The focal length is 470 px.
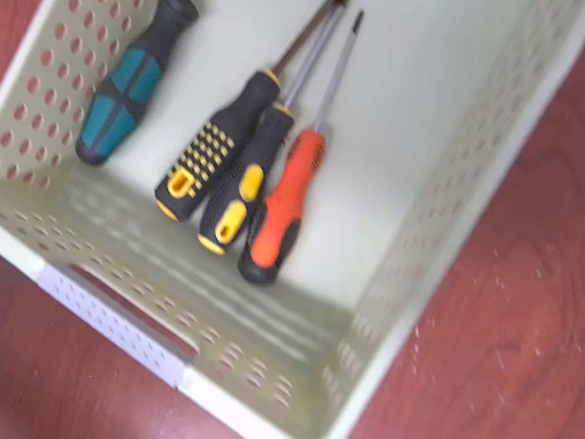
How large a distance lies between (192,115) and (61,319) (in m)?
0.151

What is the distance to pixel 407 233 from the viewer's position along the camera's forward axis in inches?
10.41

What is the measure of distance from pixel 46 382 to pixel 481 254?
268mm

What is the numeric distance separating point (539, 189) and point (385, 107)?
0.086 metres

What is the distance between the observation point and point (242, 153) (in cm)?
26.8

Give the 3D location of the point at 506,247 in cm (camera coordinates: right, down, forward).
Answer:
(10.6, 1.4, 28.0)

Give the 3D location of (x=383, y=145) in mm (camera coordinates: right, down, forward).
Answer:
(47, -39, 286)

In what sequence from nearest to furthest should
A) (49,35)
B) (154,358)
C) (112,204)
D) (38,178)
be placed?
1. (154,358)
2. (49,35)
3. (38,178)
4. (112,204)

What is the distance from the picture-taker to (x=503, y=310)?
278 millimetres

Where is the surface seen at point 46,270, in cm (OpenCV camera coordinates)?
(-11.5, 2.3, 20.1)

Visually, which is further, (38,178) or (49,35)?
(38,178)

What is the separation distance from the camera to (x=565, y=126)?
0.285 metres

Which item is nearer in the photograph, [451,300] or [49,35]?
[49,35]

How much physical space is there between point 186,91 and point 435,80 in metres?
0.144

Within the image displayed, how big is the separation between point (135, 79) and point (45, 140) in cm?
6.2

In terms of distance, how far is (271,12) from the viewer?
0.295 metres

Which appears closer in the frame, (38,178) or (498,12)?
(38,178)

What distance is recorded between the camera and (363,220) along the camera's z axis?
282 millimetres

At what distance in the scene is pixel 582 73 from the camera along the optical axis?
287 mm

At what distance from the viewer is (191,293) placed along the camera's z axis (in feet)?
0.912

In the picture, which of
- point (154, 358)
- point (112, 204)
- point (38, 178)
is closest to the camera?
point (154, 358)

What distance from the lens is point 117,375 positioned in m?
0.279

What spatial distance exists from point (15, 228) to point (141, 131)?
10.5cm
